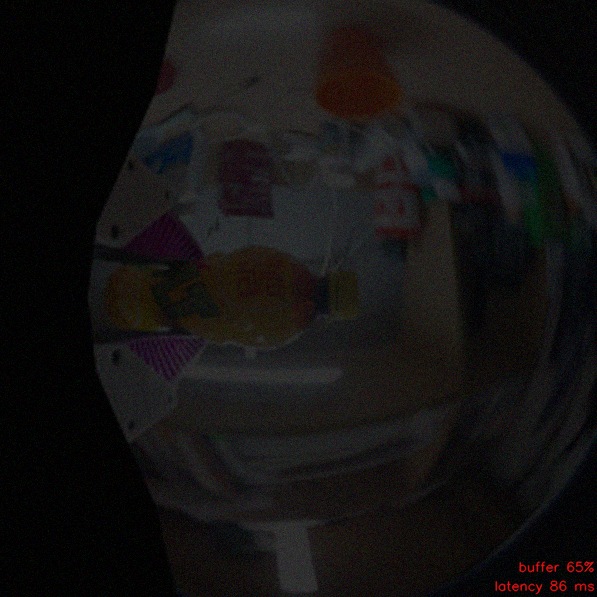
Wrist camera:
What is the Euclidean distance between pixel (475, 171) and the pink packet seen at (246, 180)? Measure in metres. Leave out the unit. 0.424
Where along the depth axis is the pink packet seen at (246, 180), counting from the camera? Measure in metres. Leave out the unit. 0.376
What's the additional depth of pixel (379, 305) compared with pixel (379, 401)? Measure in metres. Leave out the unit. 0.346
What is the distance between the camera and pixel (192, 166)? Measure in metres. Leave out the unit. 0.292
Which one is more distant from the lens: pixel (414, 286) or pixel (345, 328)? pixel (345, 328)
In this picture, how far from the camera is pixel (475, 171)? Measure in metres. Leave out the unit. 0.269
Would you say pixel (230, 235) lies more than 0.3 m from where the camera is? Yes.
